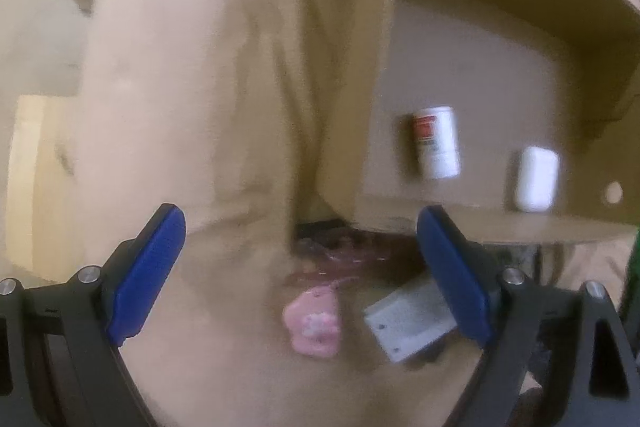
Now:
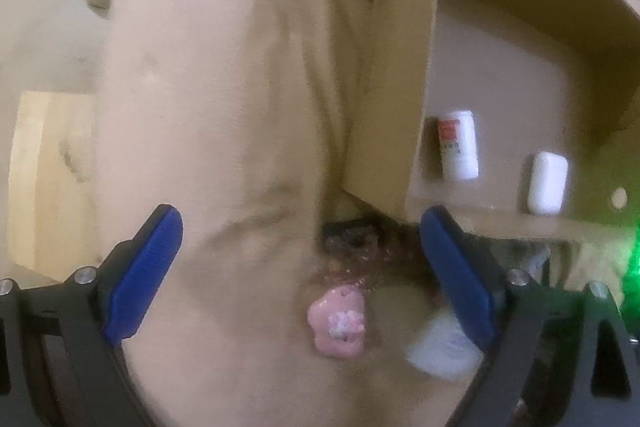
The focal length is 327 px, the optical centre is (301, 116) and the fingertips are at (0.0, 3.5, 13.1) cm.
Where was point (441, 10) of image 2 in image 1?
[407, 2]
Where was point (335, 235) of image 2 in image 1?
[308, 236]
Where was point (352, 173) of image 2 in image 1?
[321, 172]
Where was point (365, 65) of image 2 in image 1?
[337, 62]
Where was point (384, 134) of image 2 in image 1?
[341, 133]
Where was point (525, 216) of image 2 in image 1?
[512, 214]
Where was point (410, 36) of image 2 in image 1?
[363, 31]
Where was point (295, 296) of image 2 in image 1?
[270, 296]
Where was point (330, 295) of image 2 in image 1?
[304, 296]
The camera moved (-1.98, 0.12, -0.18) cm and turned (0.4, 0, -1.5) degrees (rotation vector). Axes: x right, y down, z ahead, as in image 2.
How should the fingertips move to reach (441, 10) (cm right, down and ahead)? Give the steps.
Match in image 1: (407, 2)
Lens distortion: too large to triangulate
Depth ≈ 24.0 cm
Right of the camera ≈ 11.5 cm
Down from the camera ≈ -8.6 cm
From the fingertips = (right, down, depth) − fingertips = (11.5, -8.6, 24.0) − (0.0, 3.5, 13.1) = (11.5, -12.1, 10.9) cm
Between the fingers? no
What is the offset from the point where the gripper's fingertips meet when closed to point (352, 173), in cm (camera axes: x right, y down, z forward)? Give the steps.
Match in image 1: (321, 172)
Lens distortion: small
With the camera's turn undone = (321, 172) rotated by (-0.4, 0, 1.5) degrees = (320, 175)
Shift in x = 320 − 352 = -32 px
Pixels from centre = 320 − 301 = 19 px
Depth = (focal length × move right − pixels from centre × move ahead) / shift = (327 × (-1.98) − 19 × (-0.18)) / (-32) = (-647.46 − (-3.42)) / (-32) = -644.04 / (-32) = 20.1 cm
Right of the camera = (x − centre x) × depth / focal length = (352 − 301) × 20.1 / 327 = 3.1 cm
Down from the camera = (y − centre y) × depth / focal length = (173 − 116) × 20.1 / 327 = 3.5 cm
From the fingertips = (right, down, depth) − fingertips = (3.1, 3.5, 20.1) − (0.0, 3.5, 13.1) = (3.1, 0.0, 7.0) cm
Between the fingers? no
